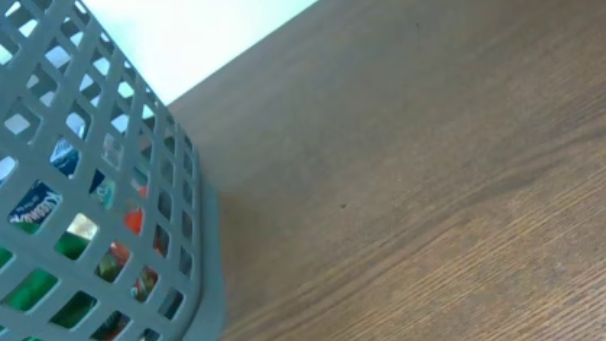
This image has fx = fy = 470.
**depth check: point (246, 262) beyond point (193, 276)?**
Yes.

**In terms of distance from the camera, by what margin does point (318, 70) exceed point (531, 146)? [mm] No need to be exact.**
205 mm.

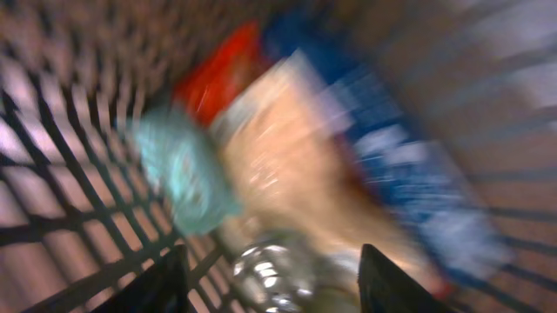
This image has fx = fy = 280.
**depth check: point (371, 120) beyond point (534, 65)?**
Yes.

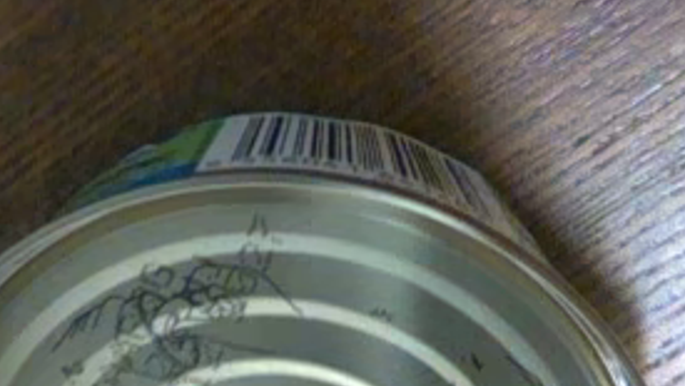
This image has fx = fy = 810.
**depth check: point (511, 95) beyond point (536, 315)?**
Yes.

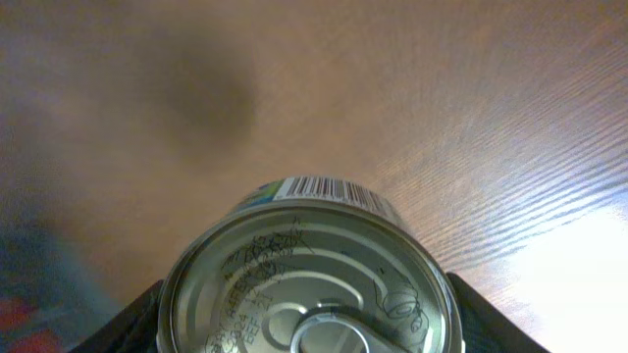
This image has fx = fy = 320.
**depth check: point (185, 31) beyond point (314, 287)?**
Yes.

